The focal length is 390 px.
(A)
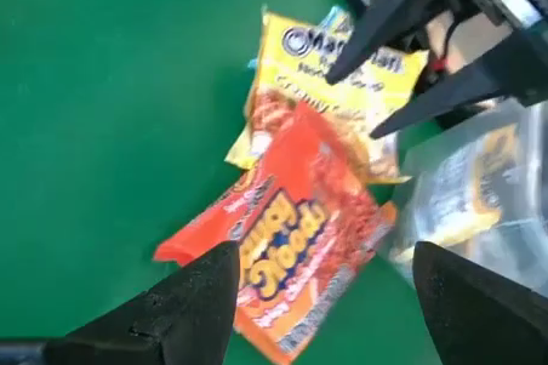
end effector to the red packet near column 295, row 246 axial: 5 inches
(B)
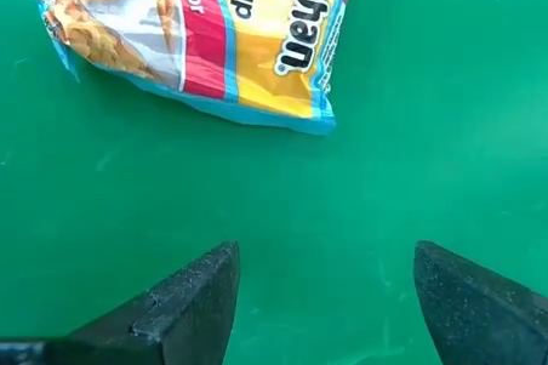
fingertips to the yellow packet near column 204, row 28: 4 inches
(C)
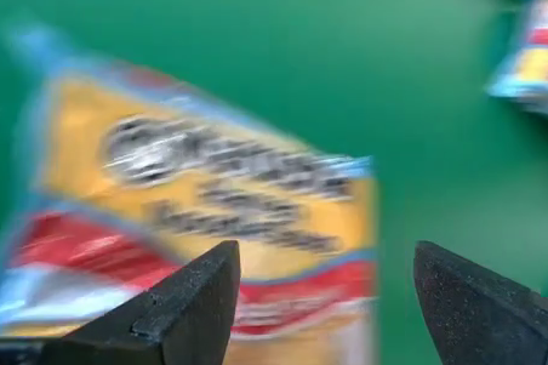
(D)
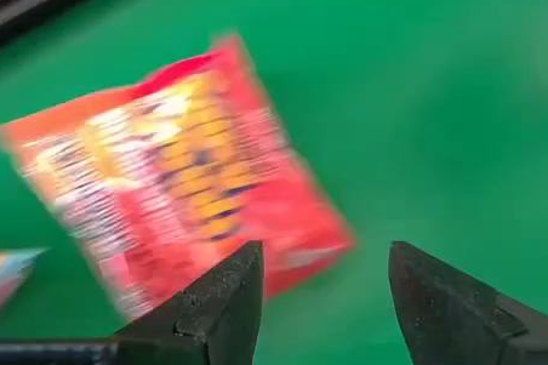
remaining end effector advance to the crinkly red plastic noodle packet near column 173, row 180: 3 inches
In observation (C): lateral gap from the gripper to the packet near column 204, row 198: 2 inches to the left
